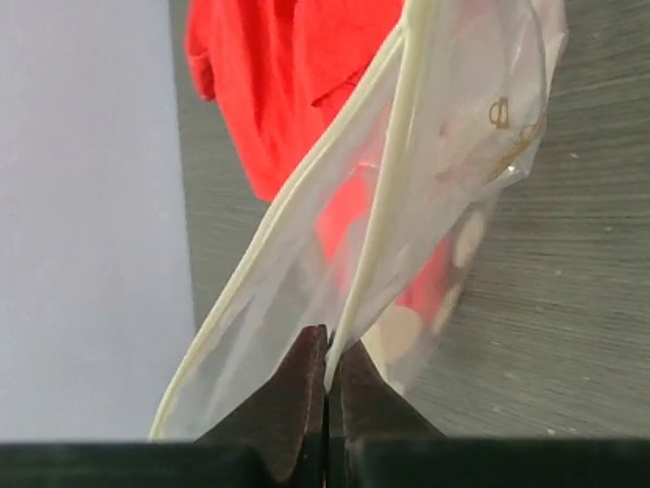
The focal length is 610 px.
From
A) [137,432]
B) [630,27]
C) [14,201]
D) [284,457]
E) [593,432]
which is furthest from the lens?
[137,432]

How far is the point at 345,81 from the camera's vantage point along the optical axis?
1.193 feet

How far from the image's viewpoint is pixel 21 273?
65.8 centimetres

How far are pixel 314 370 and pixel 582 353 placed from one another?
20.0cm

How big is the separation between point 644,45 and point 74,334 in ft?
2.081

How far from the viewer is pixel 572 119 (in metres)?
0.265

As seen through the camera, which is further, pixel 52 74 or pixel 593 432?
pixel 52 74

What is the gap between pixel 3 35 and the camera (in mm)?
642

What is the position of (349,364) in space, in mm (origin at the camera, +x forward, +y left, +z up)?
(115, -5, -23)

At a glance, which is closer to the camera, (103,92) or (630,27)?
(630,27)

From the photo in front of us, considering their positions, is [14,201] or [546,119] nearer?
[546,119]

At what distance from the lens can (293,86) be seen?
0.414m

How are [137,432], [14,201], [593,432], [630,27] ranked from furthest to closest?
[137,432], [14,201], [593,432], [630,27]

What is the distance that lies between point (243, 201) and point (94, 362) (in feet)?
0.953

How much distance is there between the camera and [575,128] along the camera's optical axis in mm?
265

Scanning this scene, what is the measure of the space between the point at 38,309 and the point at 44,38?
0.291 metres

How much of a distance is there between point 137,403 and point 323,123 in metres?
0.487

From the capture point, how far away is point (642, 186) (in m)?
0.241

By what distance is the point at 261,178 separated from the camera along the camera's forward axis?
509mm

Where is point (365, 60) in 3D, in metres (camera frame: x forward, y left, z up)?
(0.350, -0.023, 0.104)

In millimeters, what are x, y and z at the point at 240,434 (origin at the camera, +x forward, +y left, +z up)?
(82, 11, -26)

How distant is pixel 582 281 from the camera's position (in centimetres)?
26.7

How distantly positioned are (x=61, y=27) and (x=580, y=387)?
638 millimetres
